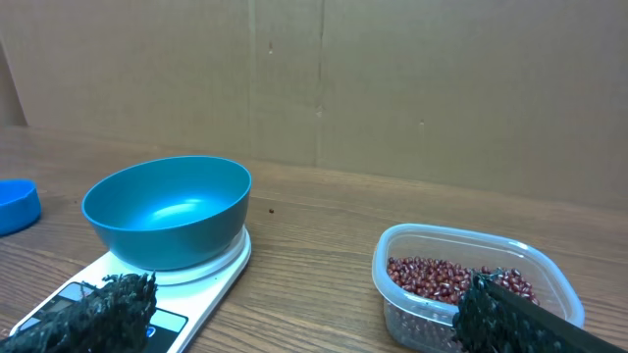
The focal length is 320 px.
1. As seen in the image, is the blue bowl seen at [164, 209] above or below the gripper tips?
Above.
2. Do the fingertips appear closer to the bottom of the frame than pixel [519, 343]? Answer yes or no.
No.
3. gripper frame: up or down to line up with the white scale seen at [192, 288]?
down
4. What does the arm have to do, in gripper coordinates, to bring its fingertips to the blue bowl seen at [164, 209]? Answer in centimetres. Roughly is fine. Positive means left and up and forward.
[+19, -13, +27]
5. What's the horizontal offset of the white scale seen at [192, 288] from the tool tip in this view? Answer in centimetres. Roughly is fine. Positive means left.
+12
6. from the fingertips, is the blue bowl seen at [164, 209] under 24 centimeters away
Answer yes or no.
No.
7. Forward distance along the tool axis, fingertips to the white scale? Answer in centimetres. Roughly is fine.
16
